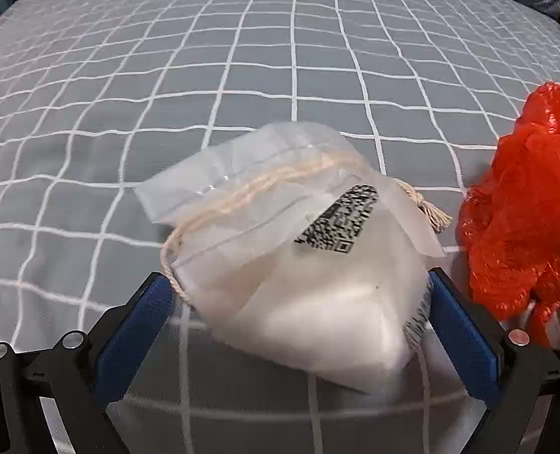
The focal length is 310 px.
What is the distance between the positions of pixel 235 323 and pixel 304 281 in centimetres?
2.9

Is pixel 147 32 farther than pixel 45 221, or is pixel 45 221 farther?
pixel 147 32

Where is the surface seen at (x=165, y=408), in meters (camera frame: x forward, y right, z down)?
(0.102, -0.046, 0.074)

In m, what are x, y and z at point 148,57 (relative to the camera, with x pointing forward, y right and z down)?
(0.221, -0.116, -0.143)

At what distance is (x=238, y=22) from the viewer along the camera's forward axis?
25.4 cm

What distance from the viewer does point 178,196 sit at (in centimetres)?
12.6

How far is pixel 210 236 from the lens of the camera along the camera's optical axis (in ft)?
0.369

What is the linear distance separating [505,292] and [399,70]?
194 mm

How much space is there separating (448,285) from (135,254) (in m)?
0.131

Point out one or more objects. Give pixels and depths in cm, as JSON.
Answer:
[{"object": "white translucent pouch", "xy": [308, 254], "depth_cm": 9.6}]

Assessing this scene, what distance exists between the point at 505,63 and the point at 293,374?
0.380 metres

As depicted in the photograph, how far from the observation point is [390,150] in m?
0.171

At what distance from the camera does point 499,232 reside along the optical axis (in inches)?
4.26

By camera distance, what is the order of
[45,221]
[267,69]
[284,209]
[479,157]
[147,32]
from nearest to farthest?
1. [284,209]
2. [45,221]
3. [479,157]
4. [267,69]
5. [147,32]

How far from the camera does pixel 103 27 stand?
0.872ft

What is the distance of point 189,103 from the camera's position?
18.5cm

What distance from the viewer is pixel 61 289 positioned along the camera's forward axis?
0.402ft

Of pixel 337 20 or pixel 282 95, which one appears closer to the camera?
pixel 282 95
